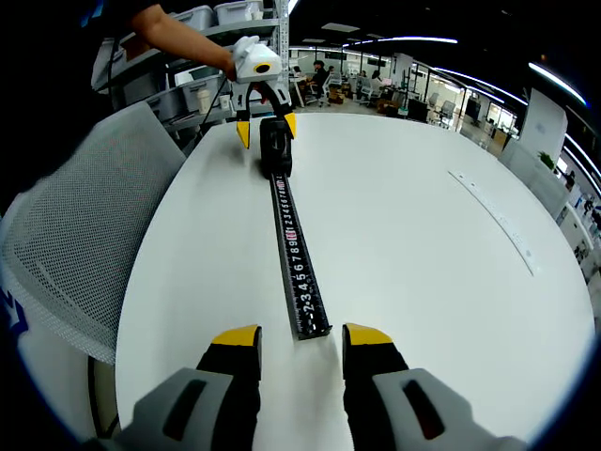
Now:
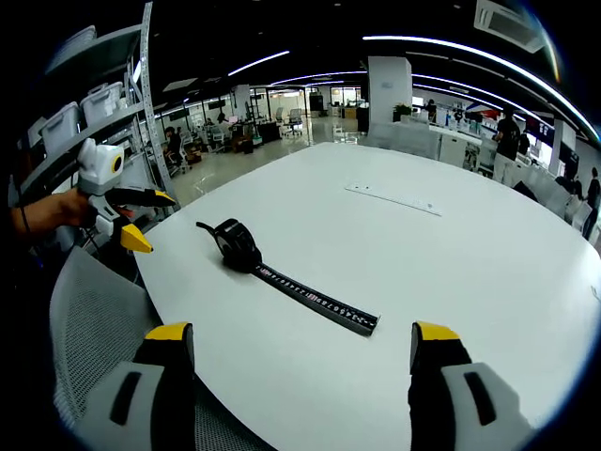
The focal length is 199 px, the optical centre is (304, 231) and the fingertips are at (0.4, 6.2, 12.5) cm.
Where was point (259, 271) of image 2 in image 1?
[276, 180]
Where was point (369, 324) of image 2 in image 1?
[313, 327]
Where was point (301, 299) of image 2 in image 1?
[280, 232]
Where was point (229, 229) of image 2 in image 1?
[273, 134]
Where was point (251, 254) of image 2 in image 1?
[278, 160]
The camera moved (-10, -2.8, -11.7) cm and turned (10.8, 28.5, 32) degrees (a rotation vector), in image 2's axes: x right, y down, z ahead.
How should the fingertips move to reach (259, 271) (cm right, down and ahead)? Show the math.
In image 1: (276, 180)
Lens distortion: small
Corrected for the turn = (276, 180) rotated by (-10.8, -28.5, -32) degrees = (145, 269)
Disparity in x = 145 - 259 = -114 px
Pixels from centre = 145 - 304 = -159 px
Depth = (focal length × move right - pixels from centre × move ahead) / disparity = (199 × (-10) - (-159) × (-11.7)) / (-114) = (-1990 - 1860.3) / (-114) = -3850.3 / (-114) = 33.8 cm
Right of the camera ≈ -7.8 cm
Down from the camera ≈ 6.9 cm
Offset = (right, down, depth) - fingertips = (-7.8, 6.9, 33.8) - (0.4, 6.2, 12.5) = (-8.2, 0.7, 21.3) cm
Between the fingers? no
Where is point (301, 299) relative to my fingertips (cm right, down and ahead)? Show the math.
In image 1: (280, 232)
Lens distortion: small
Corrected for the turn = (280, 232) rotated by (-10.8, -28.5, -32) degrees = (184, 321)
Disparity in x = 184 - 301 = -117 px
Pixels from centre = 184 - 304 = -120 px
Depth = (focal length × move right - pixels from centre × move ahead) / disparity = (199 × (-10) - (-120) × (-11.7)) / (-117) = (-1990 - 1404) / (-117) = -3394 / (-117) = 29.0 cm
Right of the camera ≈ -0.4 cm
Down from the camera ≈ 10.3 cm
Offset = (right, down, depth) - fingertips = (-0.4, 10.3, 29.0) - (0.4, 6.2, 12.5) = (-0.8, 4.1, 16.5) cm
Between the fingers? no
